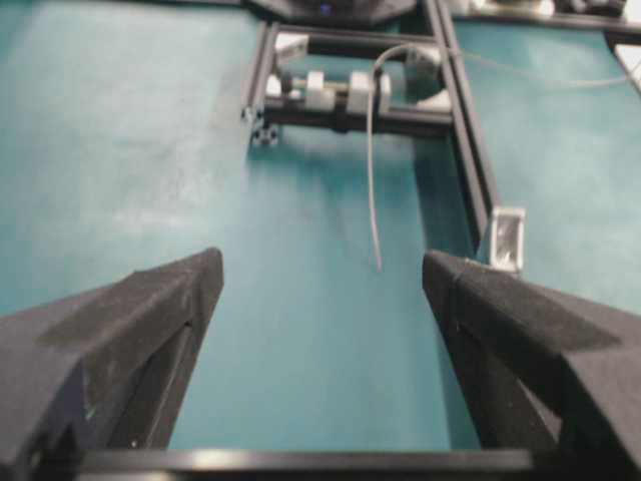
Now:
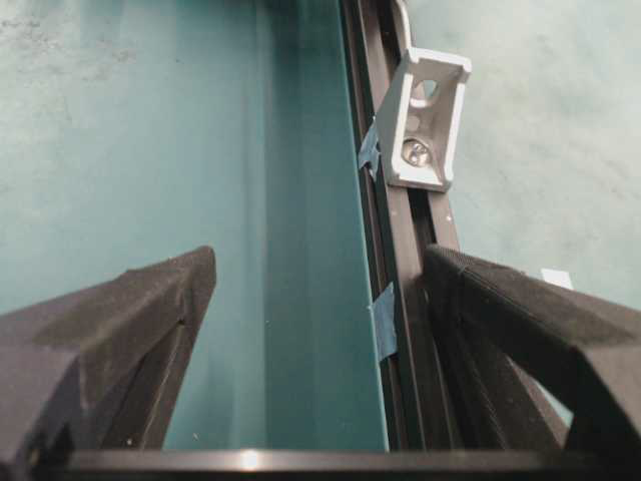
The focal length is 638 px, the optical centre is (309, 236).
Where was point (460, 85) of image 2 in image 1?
[521, 222]
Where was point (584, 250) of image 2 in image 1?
[613, 303]
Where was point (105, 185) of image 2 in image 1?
[352, 282]
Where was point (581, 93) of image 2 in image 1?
[616, 211]
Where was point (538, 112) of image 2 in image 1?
[586, 226]
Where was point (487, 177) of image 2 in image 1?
[552, 266]
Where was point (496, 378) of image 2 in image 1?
on the gripper
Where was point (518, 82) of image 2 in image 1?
[573, 208]
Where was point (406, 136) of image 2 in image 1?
[497, 248]
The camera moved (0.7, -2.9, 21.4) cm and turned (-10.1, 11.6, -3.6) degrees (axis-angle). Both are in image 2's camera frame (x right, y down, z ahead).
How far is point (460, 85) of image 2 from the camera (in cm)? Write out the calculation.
In image 1: (521, 222)
Lens distortion: small
Without the rotation = (521, 222) rotated by (10.1, -11.6, 3.6) degrees = (391, 120)
Shift in x = 391 − 460 = -69 px
Pixels from centre = 391 − 309 = 82 px
Depth = (focal length × move right − pixels from centre × move ahead) / shift = (638 × 0.7 − 82 × 21.4) / (-69) = (446.6 − 1754.8) / (-69) = -1308.2 / (-69) = 19.0 cm
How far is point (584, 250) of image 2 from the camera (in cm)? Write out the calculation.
In image 1: (613, 303)
Lens distortion: small
Without the rotation = (613, 303) rotated by (10.1, -11.6, 3.6) degrees = (464, 203)
Shift in x = 464 − 584 = -120 px
Pixels from centre = 464 − 309 = 155 px
Depth = (focal length × move right − pixels from centre × move ahead) / shift = (638 × 0.7 − 155 × 21.4) / (-120) = (446.6 − 3317) / (-120) = -2870.4 / (-120) = 23.9 cm
